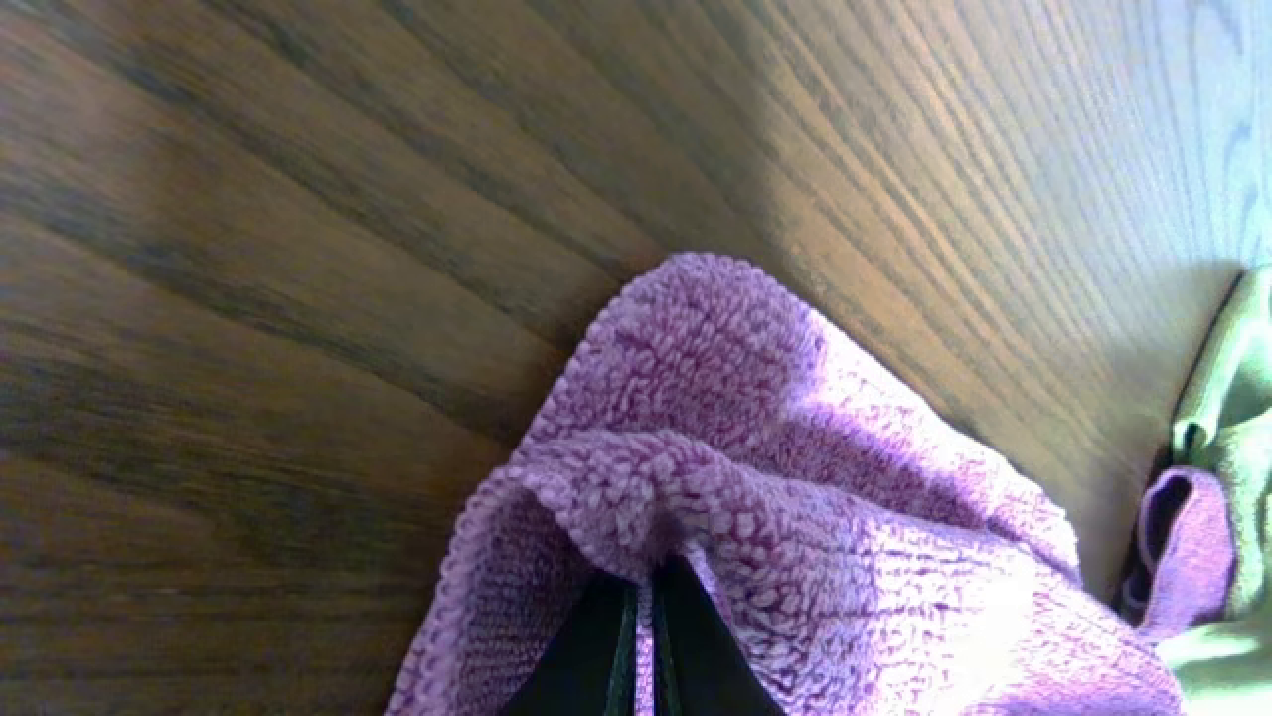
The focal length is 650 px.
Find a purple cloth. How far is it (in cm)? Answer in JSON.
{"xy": [1177, 583], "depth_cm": 35.6}
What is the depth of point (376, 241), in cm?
7.1
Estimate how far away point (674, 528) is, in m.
0.090
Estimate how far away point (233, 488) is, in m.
0.067
